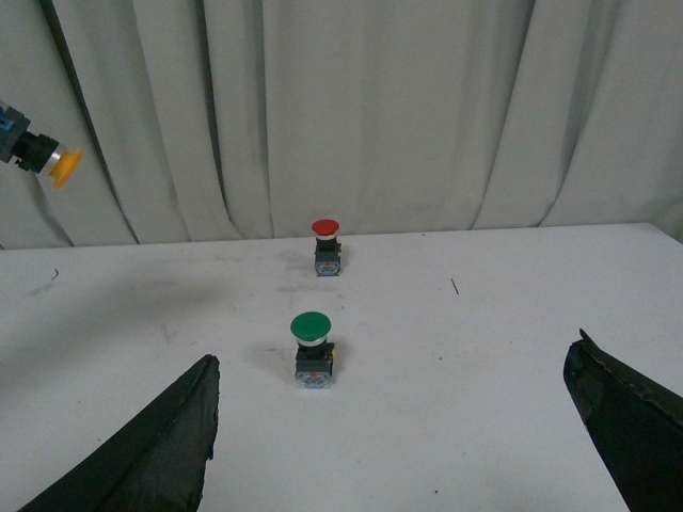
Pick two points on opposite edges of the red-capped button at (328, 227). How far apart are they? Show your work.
Real size: about 3.6 cm
Endpoints: (312, 227), (338, 227)
Size in the image = 338 - 312 = 26 px
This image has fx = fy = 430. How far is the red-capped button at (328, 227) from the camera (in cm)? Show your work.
Distance from the camera = focal length * real size / size in the image = 430 * 3.6 / 26 = 59.5 cm
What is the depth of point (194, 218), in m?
0.673
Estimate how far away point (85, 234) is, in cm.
69.7
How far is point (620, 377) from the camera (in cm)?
8.3
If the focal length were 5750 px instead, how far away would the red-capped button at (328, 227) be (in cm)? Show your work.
Distance from the camera = focal length * real size / size in the image = 5750 * 3.6 / 26 = 796.2 cm
